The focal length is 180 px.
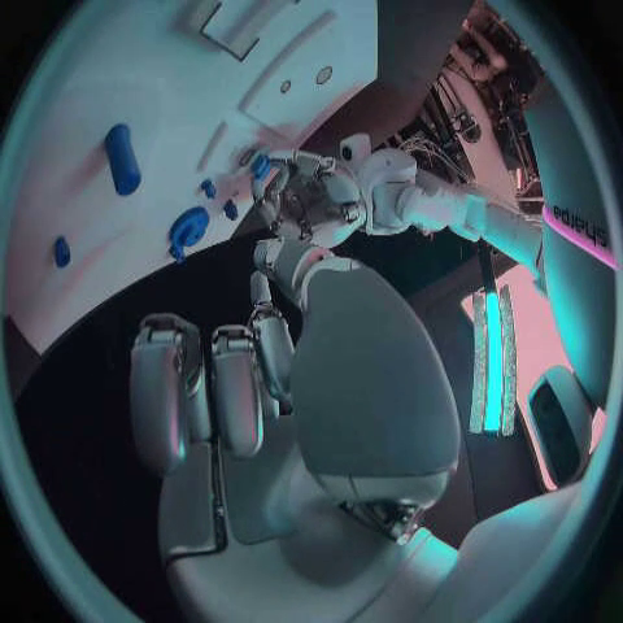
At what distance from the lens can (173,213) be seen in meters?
0.16

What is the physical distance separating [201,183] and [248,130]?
0.07 meters

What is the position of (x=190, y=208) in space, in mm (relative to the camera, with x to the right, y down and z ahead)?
(-151, -107, 182)

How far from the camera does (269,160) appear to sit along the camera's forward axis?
197 millimetres

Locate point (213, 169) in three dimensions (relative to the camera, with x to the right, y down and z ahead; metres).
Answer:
(-0.104, -0.128, 0.155)

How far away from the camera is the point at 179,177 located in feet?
0.43

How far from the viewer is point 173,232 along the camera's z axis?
0.18 meters

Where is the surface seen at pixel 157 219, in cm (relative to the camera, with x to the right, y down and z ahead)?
(-17.1, -8.4, 14.7)

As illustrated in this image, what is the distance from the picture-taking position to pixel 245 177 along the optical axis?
0.714ft

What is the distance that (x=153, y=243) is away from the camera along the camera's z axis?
0.17 metres

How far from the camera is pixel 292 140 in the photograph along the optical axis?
21.1cm

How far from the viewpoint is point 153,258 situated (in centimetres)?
19.0

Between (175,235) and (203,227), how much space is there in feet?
0.14

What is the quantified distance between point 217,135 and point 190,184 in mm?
58

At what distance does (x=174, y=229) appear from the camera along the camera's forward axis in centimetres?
18.0

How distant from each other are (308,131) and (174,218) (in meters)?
0.22
